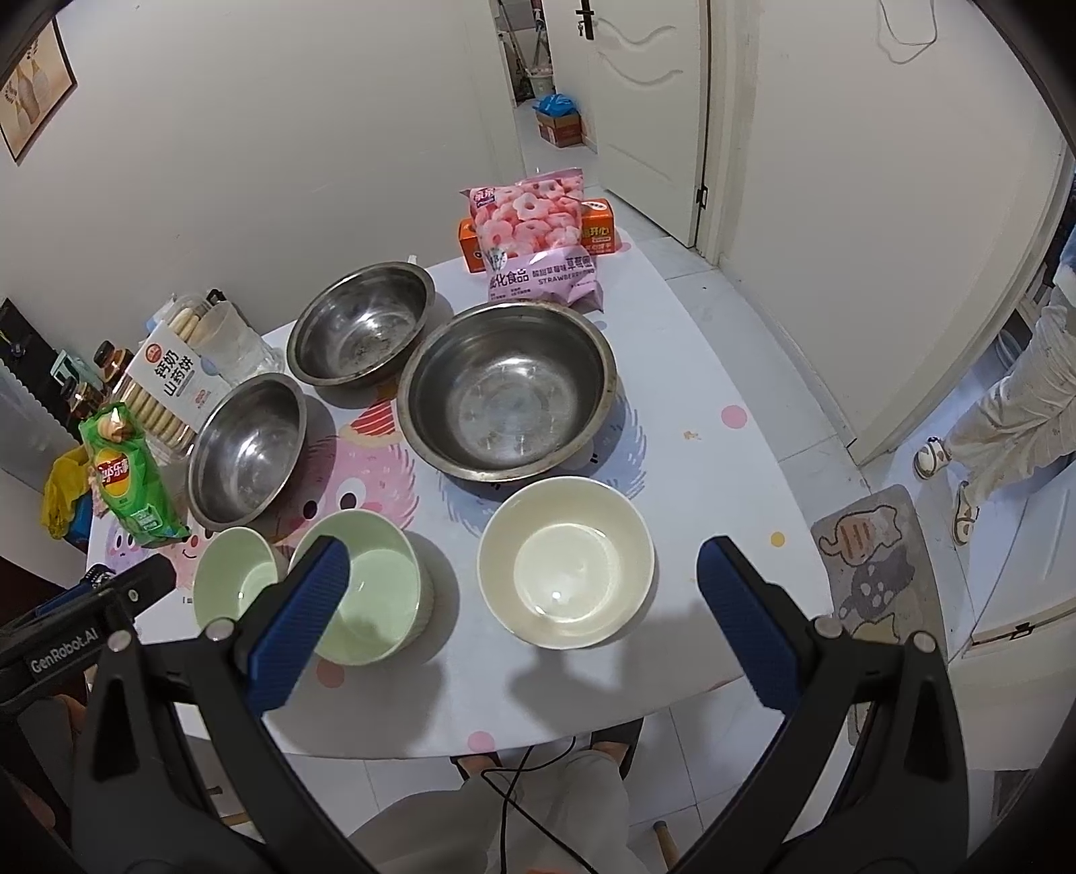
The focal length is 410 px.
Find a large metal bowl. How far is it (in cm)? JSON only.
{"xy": [510, 386], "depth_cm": 39.1}
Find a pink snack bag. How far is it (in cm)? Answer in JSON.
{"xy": [528, 226], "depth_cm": 37.7}
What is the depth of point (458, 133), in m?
0.82
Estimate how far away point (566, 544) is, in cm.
30.7
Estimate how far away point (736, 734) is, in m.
0.66
